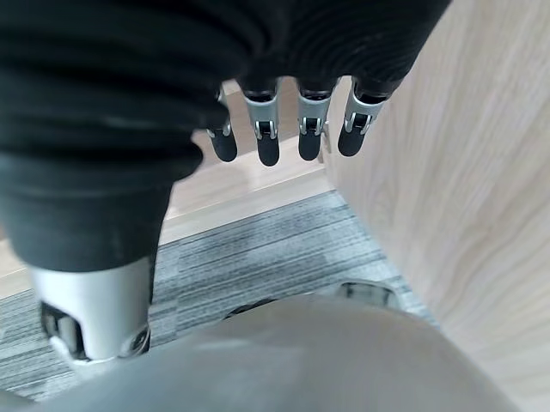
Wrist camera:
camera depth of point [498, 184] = 16.7 cm
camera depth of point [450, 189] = 20.8 cm
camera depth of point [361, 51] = 7.0 cm
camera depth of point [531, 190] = 14.7 cm
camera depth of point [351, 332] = 12.9 cm
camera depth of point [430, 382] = 8.5 cm
